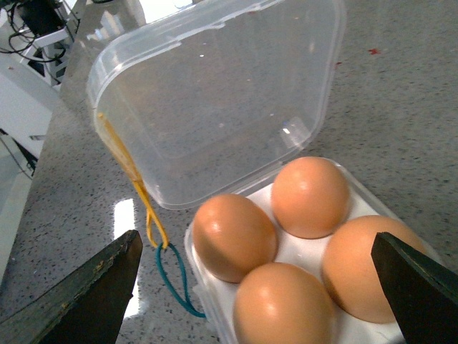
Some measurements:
- fingertip-to-top egg at (310,190) distance: 2.1 in.
